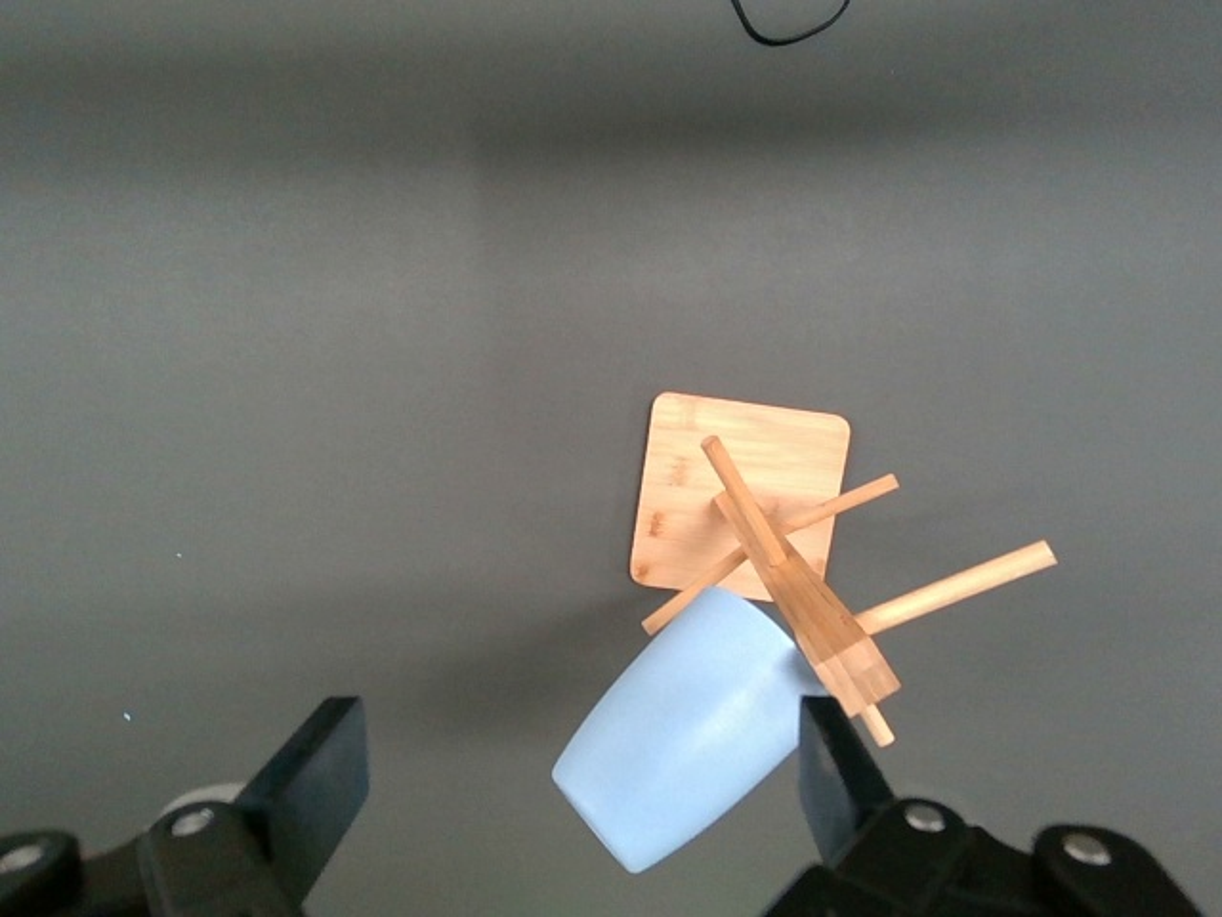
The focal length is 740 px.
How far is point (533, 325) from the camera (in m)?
0.604
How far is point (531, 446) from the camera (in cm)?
61.7
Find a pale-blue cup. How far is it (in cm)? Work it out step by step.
Position in the image: (697, 721)
Opposite edges: (588, 823), (786, 634)
Size in pixels = sqrt((786 - 588)**2 + (823 - 634)**2) = 274 px
True size ~ 10.9 cm
Depth = focal length * true size / size in pixels = 740 * 10.9 / 274 = 29.4 cm
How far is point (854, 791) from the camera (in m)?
0.114
